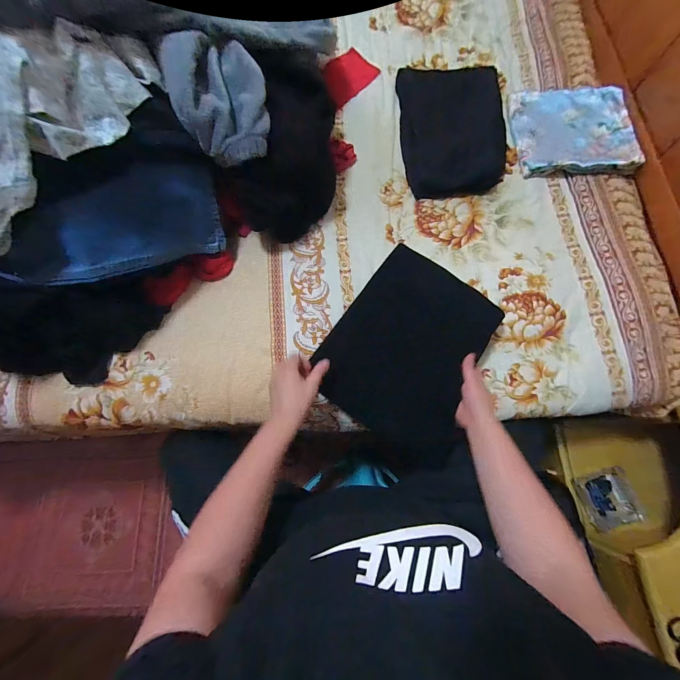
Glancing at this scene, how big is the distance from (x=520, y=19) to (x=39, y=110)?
103.1 cm

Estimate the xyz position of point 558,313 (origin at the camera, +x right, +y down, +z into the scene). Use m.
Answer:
(0.412, -0.050, 0.575)

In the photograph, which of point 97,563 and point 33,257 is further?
point 97,563

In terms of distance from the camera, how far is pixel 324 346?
24.17 inches

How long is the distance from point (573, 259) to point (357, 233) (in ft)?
1.436

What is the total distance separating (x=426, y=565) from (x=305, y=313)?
1.435 feet

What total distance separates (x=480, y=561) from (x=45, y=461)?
4.275ft

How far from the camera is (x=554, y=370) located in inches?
22.14

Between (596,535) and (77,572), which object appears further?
(77,572)

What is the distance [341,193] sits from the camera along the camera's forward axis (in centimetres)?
67.3

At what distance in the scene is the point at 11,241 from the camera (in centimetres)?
42.0

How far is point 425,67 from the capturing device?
737 millimetres

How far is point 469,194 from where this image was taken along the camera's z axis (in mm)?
666

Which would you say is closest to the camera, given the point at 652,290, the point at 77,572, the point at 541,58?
the point at 652,290

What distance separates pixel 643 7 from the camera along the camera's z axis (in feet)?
2.200

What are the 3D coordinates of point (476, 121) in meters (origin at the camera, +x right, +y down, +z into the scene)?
(0.307, -0.491, 0.682)

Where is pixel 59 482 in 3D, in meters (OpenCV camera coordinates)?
(-0.927, 0.470, 1.006)

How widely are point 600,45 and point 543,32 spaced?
0.133 m

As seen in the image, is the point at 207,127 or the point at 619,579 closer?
the point at 207,127

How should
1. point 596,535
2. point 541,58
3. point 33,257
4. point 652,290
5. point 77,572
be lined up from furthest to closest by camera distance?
point 77,572 > point 541,58 > point 596,535 > point 652,290 > point 33,257

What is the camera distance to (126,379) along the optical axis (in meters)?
0.567

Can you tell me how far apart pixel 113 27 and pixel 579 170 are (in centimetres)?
84.5

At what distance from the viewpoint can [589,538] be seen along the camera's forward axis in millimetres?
637
